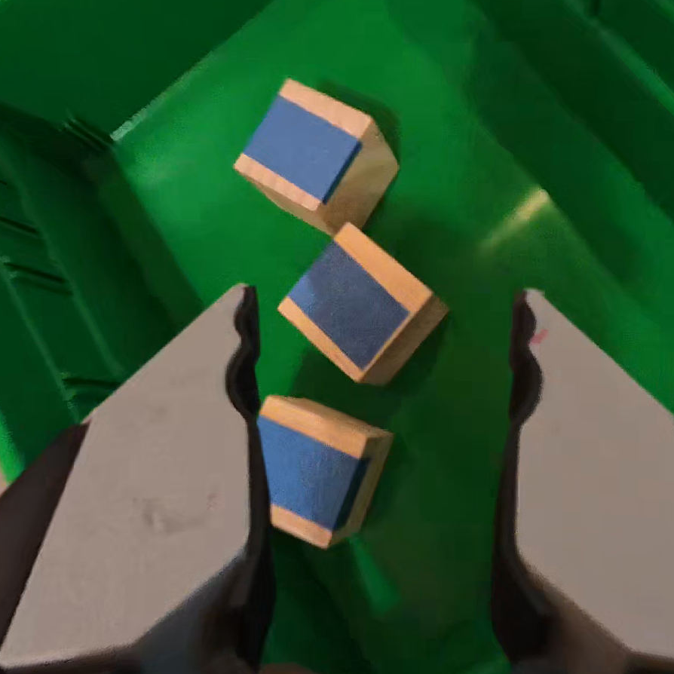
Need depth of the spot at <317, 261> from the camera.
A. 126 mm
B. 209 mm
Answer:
B
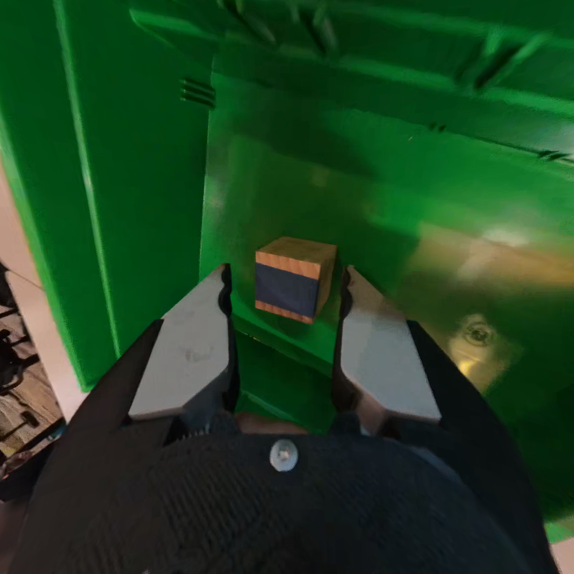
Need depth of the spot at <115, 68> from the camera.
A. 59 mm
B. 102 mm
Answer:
B
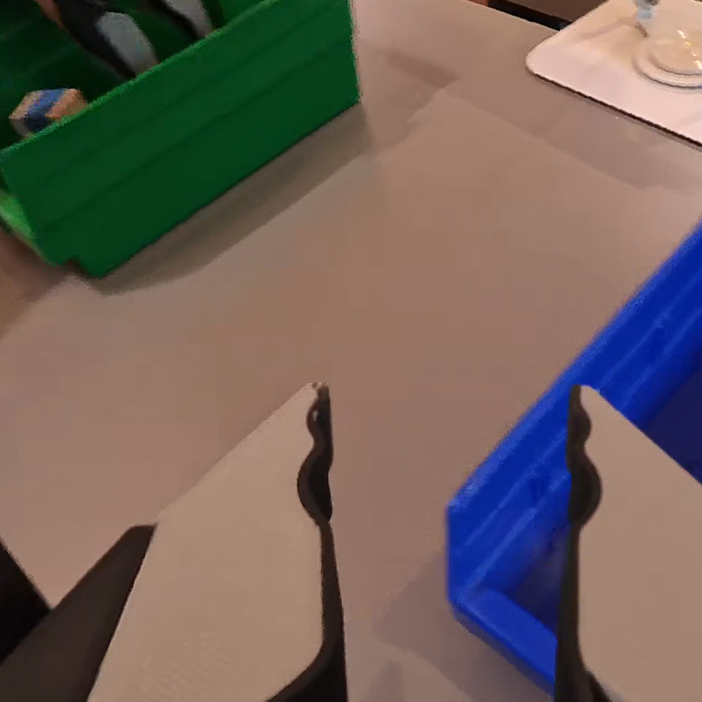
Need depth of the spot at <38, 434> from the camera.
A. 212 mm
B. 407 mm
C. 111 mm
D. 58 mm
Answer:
B
